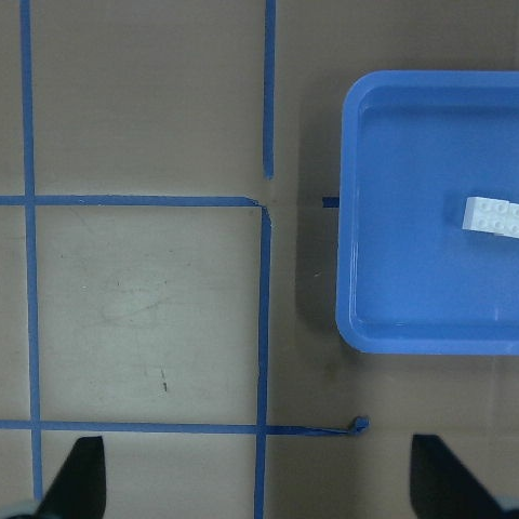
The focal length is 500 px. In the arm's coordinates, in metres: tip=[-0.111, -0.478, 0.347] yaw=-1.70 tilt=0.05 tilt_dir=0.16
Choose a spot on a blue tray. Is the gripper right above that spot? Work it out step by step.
Blue tray: pixel (436, 140)
Going straight down, the gripper lands at: (241, 295)
Offset right in the picture ≈ 0.194 m
Offset up in the picture ≈ 0.150 m
Picture right, in the arm's axes = (cos(yaw), sin(yaw)) = (cos(-1.70), sin(-1.70)) = (-0.129, -0.992)
Picture up, in the arm's axes = (-sin(yaw), cos(yaw)) = (0.992, -0.129)
Move = offset right × picture right + offset up × picture up = 0.194 × (-0.129, -0.992) + 0.150 × (0.992, -0.129) = (0.124, -0.212) m
Goal = tip + move = (-0.111, -0.478) + (0.124, -0.212) = (0.013, -0.690) m
Distance to move = √(0.124² + (-0.212)²) = 0.246 m
Lined up (within 0.02 m)? 0.246 ≥ 0.02, so no
